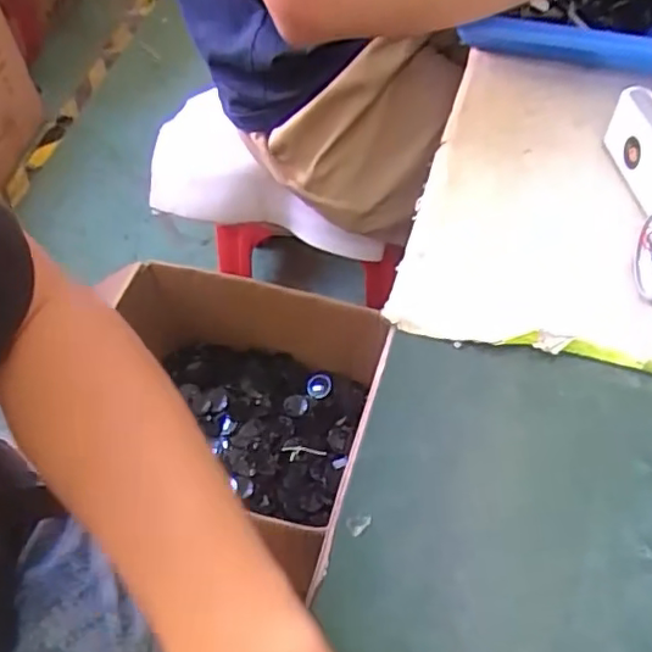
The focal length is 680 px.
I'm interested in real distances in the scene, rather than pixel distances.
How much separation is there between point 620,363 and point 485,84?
25.6cm

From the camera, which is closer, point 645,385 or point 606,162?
point 645,385

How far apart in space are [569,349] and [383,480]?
5.55 inches

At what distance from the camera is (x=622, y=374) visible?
0.41 m

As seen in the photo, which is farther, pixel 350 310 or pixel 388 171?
pixel 350 310

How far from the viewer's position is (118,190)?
57.67 inches

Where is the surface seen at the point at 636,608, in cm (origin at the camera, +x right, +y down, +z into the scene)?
(15.8, 14.4, 33.2)

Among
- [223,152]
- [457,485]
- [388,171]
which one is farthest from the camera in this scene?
[223,152]

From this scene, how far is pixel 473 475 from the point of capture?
377 millimetres

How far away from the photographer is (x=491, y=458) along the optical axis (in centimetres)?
38.2

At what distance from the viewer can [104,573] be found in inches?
17.92

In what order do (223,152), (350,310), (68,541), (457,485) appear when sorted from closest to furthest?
(457,485) < (68,541) < (223,152) < (350,310)

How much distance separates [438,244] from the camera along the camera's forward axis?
46.5 cm

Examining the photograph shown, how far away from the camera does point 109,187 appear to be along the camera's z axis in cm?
147.5

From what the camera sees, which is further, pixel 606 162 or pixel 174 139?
pixel 174 139

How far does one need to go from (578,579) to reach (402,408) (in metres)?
0.13

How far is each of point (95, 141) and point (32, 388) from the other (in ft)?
4.22

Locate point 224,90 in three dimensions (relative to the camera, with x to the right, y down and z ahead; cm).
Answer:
(-10.5, -24.0, 74.0)

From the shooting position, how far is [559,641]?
0.32 meters

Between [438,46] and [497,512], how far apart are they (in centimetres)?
54.7

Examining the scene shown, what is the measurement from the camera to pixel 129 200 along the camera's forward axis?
1457mm

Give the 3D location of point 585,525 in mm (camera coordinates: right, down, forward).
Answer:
(139, 108, 354)

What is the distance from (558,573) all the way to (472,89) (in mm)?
369
